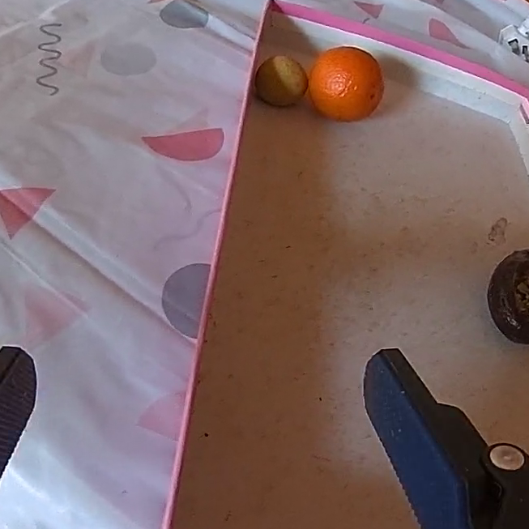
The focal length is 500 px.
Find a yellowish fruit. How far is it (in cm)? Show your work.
Position in the image: (281, 78)
Edge pixels: (254, 81), (307, 81)
Apparent size = 307 - 254 = 53 px
Physical size: about 2.6 cm
Distance = focal length * physical size / apparent size = 500 * 2.6 / 53 = 24.5 cm
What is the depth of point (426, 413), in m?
0.083
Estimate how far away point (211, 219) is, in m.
0.198
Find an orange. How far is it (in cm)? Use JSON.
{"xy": [344, 74], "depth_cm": 22.2}
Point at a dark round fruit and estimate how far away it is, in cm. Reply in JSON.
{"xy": [528, 294], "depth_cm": 17.0}
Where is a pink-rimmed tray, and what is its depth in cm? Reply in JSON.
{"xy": [366, 235], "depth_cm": 20.3}
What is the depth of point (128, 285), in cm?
17.5
